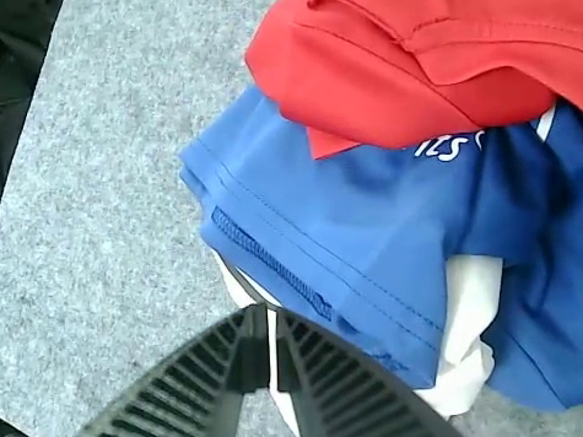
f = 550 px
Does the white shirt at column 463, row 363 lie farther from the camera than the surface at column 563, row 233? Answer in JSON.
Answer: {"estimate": false}
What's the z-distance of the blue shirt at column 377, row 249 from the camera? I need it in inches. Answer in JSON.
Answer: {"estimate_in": 8.2}
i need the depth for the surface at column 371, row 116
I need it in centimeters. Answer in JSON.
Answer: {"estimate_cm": 22.1}
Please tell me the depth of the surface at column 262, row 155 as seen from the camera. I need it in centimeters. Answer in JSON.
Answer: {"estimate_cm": 27.8}
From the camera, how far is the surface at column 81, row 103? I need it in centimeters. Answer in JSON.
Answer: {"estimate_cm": 39.7}
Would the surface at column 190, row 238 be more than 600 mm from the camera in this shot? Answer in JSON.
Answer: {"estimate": false}
